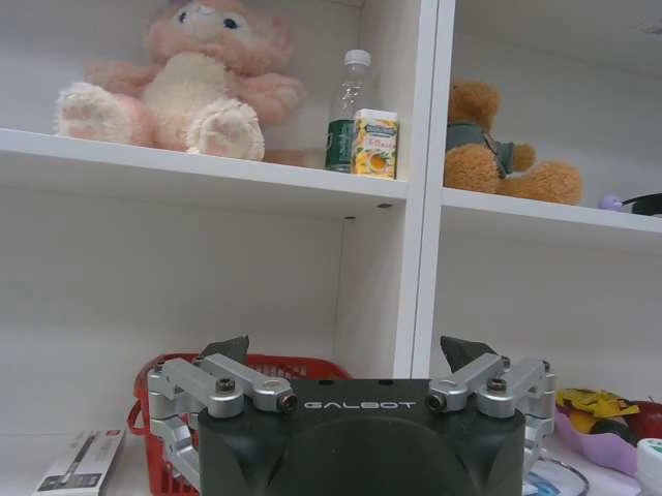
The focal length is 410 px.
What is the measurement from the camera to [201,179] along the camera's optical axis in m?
0.38

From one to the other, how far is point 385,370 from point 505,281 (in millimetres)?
384

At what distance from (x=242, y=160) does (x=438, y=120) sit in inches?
7.92

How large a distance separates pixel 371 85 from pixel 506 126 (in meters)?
0.32

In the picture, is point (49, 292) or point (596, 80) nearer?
point (49, 292)

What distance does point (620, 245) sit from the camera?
25.08 inches

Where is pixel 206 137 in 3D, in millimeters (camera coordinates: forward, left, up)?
(378, 113, 106)

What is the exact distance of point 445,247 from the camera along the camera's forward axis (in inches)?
26.60

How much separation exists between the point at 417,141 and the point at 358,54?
6.72 inches

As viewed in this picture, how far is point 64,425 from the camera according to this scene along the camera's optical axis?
0.54m

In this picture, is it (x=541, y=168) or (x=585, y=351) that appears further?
(x=585, y=351)

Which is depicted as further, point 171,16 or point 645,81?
point 645,81

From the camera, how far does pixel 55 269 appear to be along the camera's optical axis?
1.778 ft

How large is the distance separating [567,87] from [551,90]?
0.114 ft

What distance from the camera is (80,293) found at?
0.55m

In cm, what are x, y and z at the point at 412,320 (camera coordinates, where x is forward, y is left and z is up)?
(40.2, -8.4, -6.9)

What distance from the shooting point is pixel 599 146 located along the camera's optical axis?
0.75m

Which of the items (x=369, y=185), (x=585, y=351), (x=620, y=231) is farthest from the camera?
(x=585, y=351)

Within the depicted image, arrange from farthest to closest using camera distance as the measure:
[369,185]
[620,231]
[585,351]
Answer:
[585,351]
[620,231]
[369,185]

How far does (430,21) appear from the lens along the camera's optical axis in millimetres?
412

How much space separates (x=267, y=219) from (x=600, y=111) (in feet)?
2.14

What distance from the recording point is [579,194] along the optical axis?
0.49 meters

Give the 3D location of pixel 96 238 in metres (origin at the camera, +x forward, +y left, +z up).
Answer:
(0.553, 0.316, 0.019)
